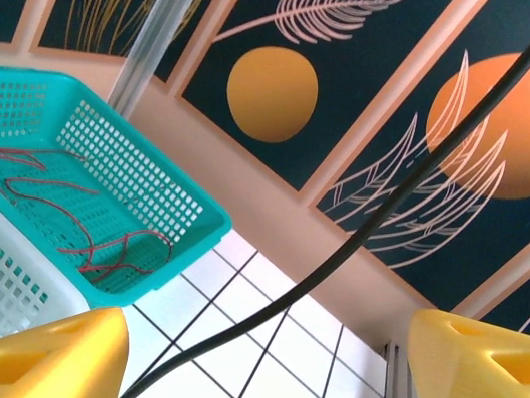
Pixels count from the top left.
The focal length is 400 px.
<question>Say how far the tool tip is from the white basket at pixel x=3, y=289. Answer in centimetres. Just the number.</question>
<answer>31.6</answer>
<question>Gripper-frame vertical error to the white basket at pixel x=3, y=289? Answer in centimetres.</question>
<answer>down: 14.8</answer>
